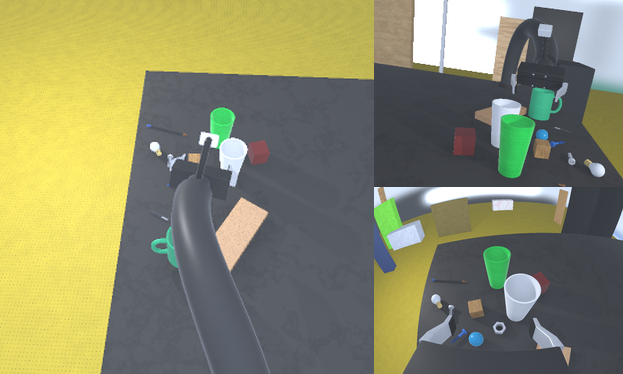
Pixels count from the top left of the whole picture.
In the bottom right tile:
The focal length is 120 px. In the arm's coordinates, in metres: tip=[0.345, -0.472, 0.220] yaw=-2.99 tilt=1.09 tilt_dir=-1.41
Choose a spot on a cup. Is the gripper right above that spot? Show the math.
Cup: at (521, 293)
Spot straight below the gripper: (494, 342)
Gap right in the image ≈ 0.061 m
Gap up in the image ≈ 0.102 m
Image right, in the arm's axes = (cos(yaw), sin(yaw)) = (cos(-2.99), sin(-2.99)) = (-0.989, -0.151)
Image up, in the arm's axes = (-sin(yaw), cos(yaw)) = (0.151, -0.989)
Move = gap right × image right + gap up × image up = 0.061 × (-0.989, -0.151) + 0.102 × (0.151, -0.989) = (-0.045, -0.110) m
New position = tip + move = (0.345, -0.472) + (-0.045, -0.110) = (0.300, -0.582) m
Length of the move = √((-0.045)² + (-0.110)²) = 0.119 m
Lined up (within 0.02 m)? 0.119 ≥ 0.02, so no
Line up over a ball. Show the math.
Ball: at (476, 339)
Spot straight below the gripper: (494, 342)
Gap right in the image ≈ -0.037 m
Gap up in the image ≈ -0.001 m
Image right, in the arm's axes = (cos(yaw), sin(yaw)) = (cos(-2.99), sin(-2.99)) = (-0.989, -0.151)
Image up, in the arm's axes = (-sin(yaw), cos(yaw)) = (0.151, -0.989)
Move = gap right × image right + gap up × image up = -0.037 × (-0.989, -0.151) + (-0.001) × (0.151, -0.989) = (0.036, 0.007) m
New position = tip + move = (0.345, -0.472) + (0.036, 0.007) = (0.381, -0.465) m
Length of the move = √(0.036² + 0.007²) = 0.037 m
Lined up to begin with (within 0.02 m)? 0.037 ≥ 0.02, so no
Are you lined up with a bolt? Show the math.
Bolt: at (459, 335)
Spot straight below the gripper: (494, 342)
Gap right in the image ≈ -0.080 m
Gap up in the image ≈ 0.008 m
Image right, in the arm's axes = (cos(yaw), sin(yaw)) = (cos(-2.99), sin(-2.99)) = (-0.989, -0.151)
Image up, in the arm's axes = (-sin(yaw), cos(yaw)) = (0.151, -0.989)
Move = gap right × image right + gap up × image up = -0.080 × (-0.989, -0.151) + 0.008 × (0.151, -0.989) = (0.080, 0.004) m
New position = tip + move = (0.345, -0.472) + (0.080, 0.004) = (0.425, -0.468) m
Length of the move = √(0.080² + 0.004²) = 0.080 m
Lined up (within 0.02 m)? 0.080 ≥ 0.02, so no
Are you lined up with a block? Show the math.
Block: at (475, 308)
Spot straight below the gripper: (494, 342)
Gap right in the image ≈ -0.045 m
Gap up in the image ≈ 0.071 m
Image right, in the arm's axes = (cos(yaw), sin(yaw)) = (cos(-2.99), sin(-2.99)) = (-0.989, -0.151)
Image up, in the arm's axes = (-sin(yaw), cos(yaw)) = (0.151, -0.989)
Move = gap right × image right + gap up × image up = -0.045 × (-0.989, -0.151) + 0.071 × (0.151, -0.989) = (0.055, -0.063) m
New position = tip + move = (0.345, -0.472) + (0.055, -0.063) = (0.400, -0.535) m
Length of the move = √(0.055² + (-0.063)²) = 0.084 m
Lined up (within 0.02 m)? 0.084 ≥ 0.02, so no
